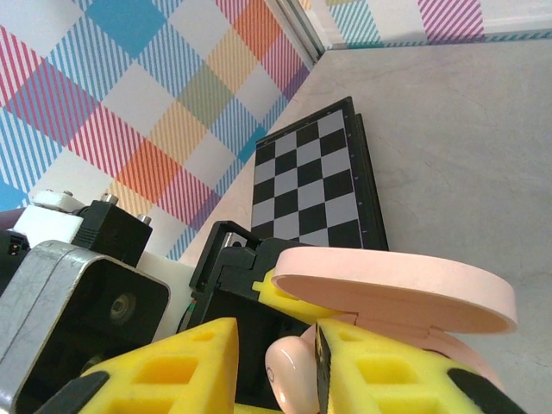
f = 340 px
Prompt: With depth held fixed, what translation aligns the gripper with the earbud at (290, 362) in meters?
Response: right: 0.004 m; down: 0.018 m

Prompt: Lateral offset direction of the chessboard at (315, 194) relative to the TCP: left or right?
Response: right

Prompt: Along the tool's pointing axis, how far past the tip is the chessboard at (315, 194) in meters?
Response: 0.353 m

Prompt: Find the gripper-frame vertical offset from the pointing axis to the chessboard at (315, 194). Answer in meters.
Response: down: 0.114 m

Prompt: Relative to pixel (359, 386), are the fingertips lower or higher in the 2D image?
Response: higher

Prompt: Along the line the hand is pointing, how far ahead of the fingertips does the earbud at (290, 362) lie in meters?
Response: 0.006 m

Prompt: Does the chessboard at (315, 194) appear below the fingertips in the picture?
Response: no

